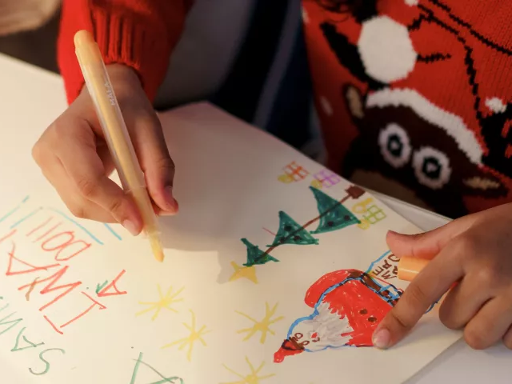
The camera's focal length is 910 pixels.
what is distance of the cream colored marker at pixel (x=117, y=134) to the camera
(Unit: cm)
48.7 centimeters
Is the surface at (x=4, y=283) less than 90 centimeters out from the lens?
yes
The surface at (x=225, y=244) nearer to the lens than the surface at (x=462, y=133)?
yes
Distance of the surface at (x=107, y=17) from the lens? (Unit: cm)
58.1 centimeters
